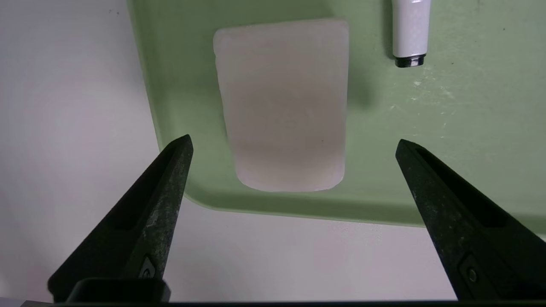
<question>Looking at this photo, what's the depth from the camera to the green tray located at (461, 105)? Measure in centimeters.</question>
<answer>14.4 centimeters</answer>
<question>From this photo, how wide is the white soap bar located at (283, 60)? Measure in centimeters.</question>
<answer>5.8 centimeters</answer>
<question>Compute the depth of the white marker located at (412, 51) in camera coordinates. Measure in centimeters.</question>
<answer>12.1 centimeters</answer>
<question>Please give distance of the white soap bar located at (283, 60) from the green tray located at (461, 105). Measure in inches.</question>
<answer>3.9 inches</answer>
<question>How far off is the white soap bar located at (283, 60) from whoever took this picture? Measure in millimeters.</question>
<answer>119 millimeters</answer>
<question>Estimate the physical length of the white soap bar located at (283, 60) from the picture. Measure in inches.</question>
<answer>3.3 inches</answer>
